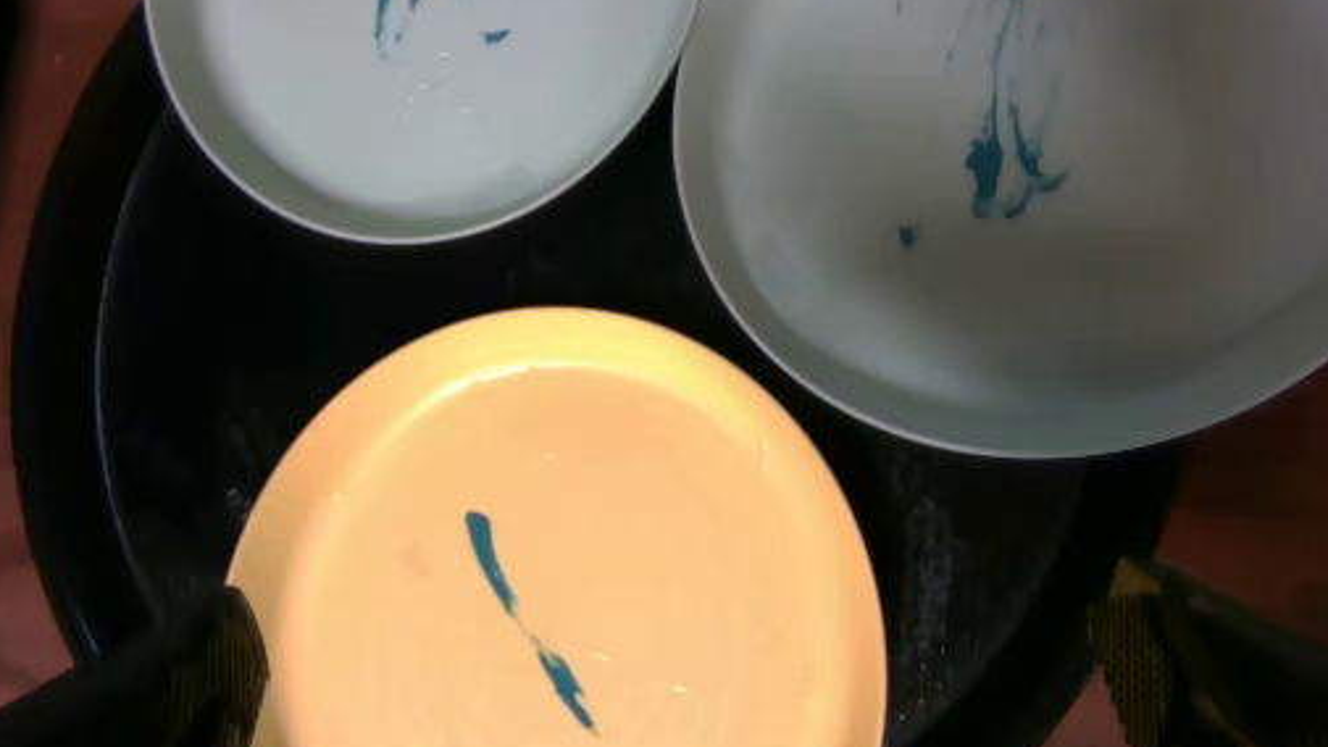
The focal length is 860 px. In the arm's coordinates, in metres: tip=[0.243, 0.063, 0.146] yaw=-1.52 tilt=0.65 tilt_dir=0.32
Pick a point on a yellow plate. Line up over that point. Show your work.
Yellow plate: pixel (558, 572)
Where the gripper would land: (760, 559)
Gap right in the picture: about -0.057 m
Gap up in the picture: about -0.004 m
Picture right, in the arm's axes = (cos(yaw), sin(yaw)) = (cos(-1.52), sin(-1.52)) = (0.051, -0.999)
Picture up, in the arm's axes = (-sin(yaw), cos(yaw)) = (0.999, 0.051)
Move = gap right * picture right + gap up * picture up = -0.057 * (0.051, -0.999) + (-0.004) * (0.999, 0.051) = (-0.007, 0.057) m
Target = tip + move = (0.243, 0.063) + (-0.007, 0.057) = (0.236, 0.120) m
Distance to move = sqrt((-0.007)^2 + 0.057^2) = 0.057 m
Lined up to begin with (within 0.02 m)? 0.057 >= 0.02, so no
